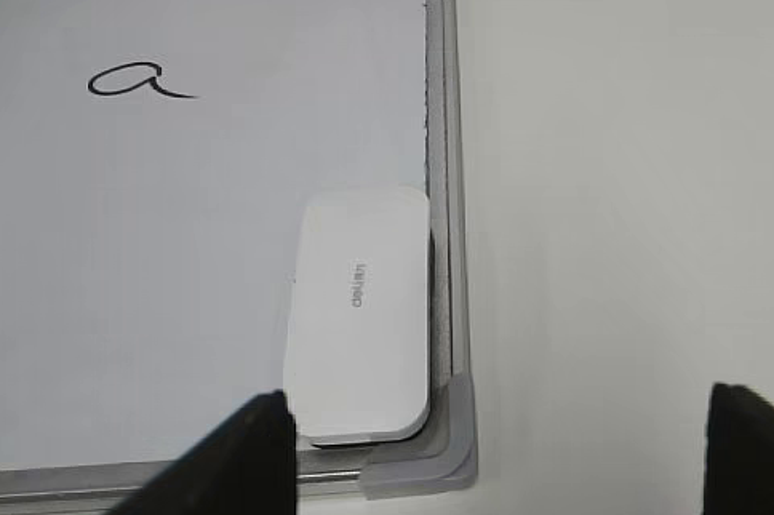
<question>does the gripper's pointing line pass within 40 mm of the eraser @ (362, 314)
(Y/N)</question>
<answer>N</answer>
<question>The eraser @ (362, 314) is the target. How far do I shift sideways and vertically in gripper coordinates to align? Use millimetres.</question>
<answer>left 54 mm / down 80 mm</answer>
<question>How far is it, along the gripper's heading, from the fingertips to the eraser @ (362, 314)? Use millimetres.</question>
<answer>203 mm</answer>
